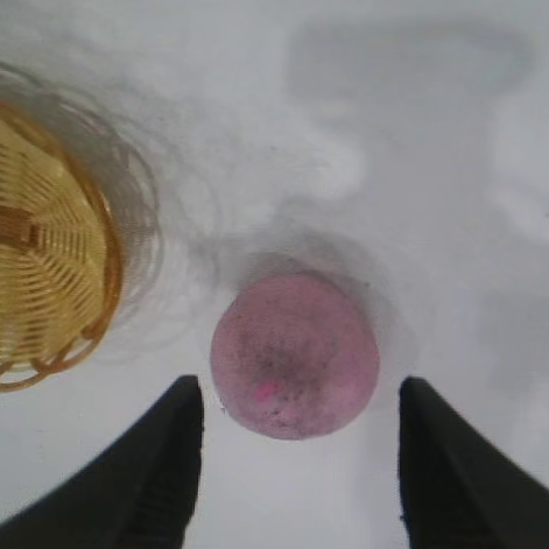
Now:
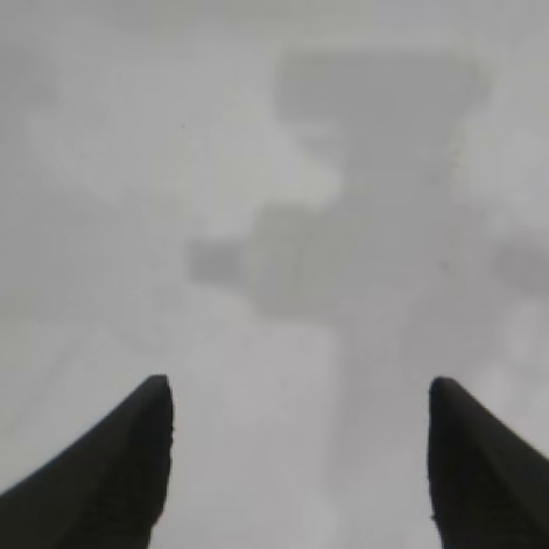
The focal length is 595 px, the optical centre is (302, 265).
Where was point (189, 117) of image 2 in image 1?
[534, 207]
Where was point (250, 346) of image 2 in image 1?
hidden
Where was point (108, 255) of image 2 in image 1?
[377, 324]
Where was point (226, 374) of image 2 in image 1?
hidden
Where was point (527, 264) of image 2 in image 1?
out of view
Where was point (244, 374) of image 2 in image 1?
hidden
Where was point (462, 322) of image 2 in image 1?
out of view
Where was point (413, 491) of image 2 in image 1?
out of view
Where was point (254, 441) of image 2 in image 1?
out of view
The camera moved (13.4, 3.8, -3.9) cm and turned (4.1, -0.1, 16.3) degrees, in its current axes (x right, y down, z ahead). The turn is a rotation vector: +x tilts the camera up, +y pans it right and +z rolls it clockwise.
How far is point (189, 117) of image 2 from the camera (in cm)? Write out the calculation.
Same point in image 1: (534, 207)
Lens distortion: small
Without the rotation = (534, 207) rotated by (-4.1, 0.1, -16.3) degrees = (514, 187)
Parallax in x = 514 - 189 = 325 px
Pixels from centre = 514 - 302 = 212 px
Depth = (focal length × move right - pixels from centre × move ahead) / parallax = (595 × 13.4 - 212 × (-3.9)) / 325 = (7973 - (-826.8)) / 325 = 8799.8 / 325 = 27.1 cm
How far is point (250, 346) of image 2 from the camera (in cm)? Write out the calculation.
Same point in image 1: hidden, so can't triangulate
Depth by eye ≈ 29.0 cm
